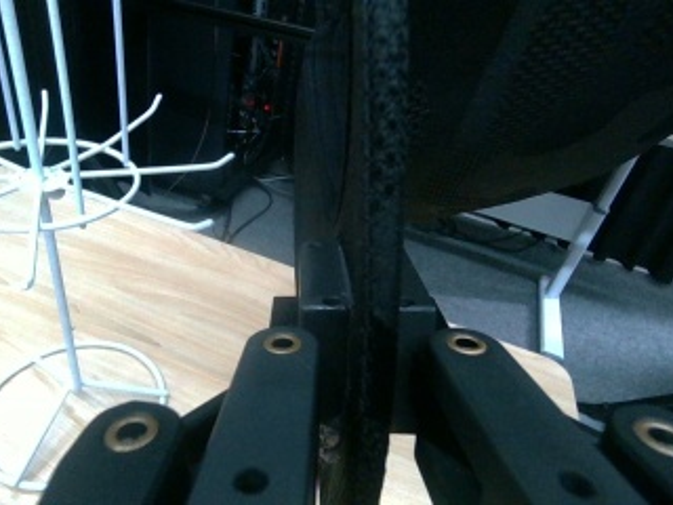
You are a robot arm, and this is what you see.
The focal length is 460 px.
> Guess how far the rack located at <36, 184> is from the lens. I need it in centimetres.
23
> is the spot at pixel <266, 104> further away than 300cm from cam
Answer yes or no.
No.
> does the spot at pixel <482, 322> sit closer to the lens than the spot at pixel <631, 217> does
Answer yes or no.
Yes.
> how far the spot at pixel <482, 322> from the rack located at <36, 184>
I need it in centimetres.
156
> Let me know the depth of the spot at pixel <51, 173>. I need it in centimetres.
24
> Checking: how far is the spot at pixel <604, 400> from my camera right now (centimetres)?
140
> In this photo, does the spot at pixel <568, 213> lie less than 240cm from the point the shot was taken from? Answer yes or no.
Yes.
